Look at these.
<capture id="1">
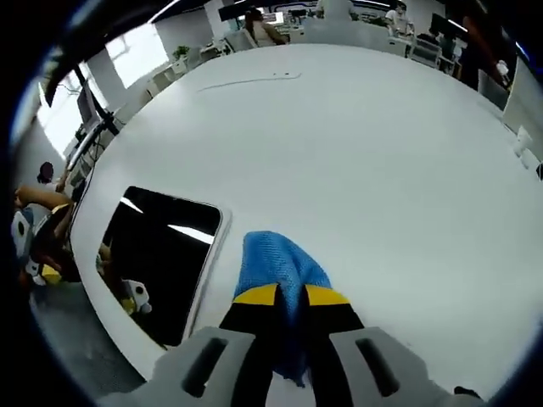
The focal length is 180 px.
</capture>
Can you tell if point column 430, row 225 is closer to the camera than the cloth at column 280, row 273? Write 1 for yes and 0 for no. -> 0
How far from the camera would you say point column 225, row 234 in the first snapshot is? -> 15.0 centimeters or so.
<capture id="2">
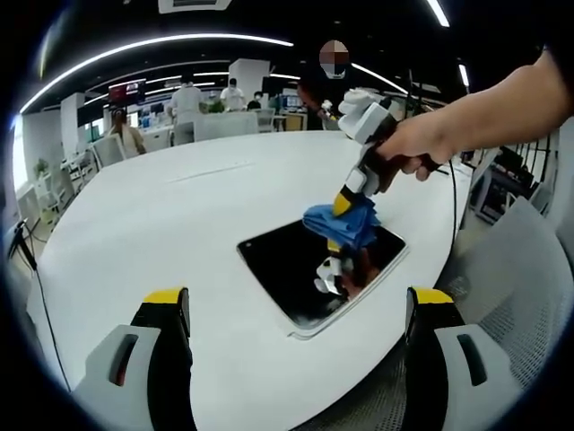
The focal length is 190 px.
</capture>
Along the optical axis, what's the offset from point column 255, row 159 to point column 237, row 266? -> That's about -45.2 centimeters.
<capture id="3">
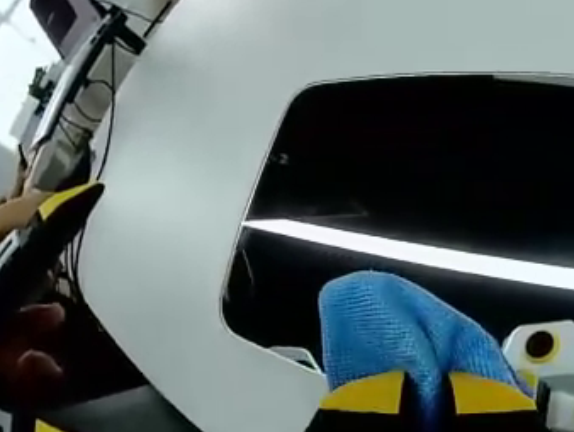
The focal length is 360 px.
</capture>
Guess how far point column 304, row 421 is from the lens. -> Looks like 15.2 centimeters.
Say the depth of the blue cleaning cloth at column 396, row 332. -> 10.1 centimeters.
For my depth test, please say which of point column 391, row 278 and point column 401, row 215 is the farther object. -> It's point column 401, row 215.
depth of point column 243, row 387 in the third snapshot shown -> Its depth is about 18.1 centimeters.
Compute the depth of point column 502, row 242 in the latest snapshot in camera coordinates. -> Looks like 11.9 centimeters.
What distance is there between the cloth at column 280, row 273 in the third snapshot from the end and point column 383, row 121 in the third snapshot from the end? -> Just about 25.1 centimeters.
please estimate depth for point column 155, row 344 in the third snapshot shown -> 24.6 centimeters or so.
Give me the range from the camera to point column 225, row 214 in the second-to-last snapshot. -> The camera is 36.6 centimeters from point column 225, row 214 in the second-to-last snapshot.
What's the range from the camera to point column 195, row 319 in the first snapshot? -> Its depth is about 11.2 centimeters.
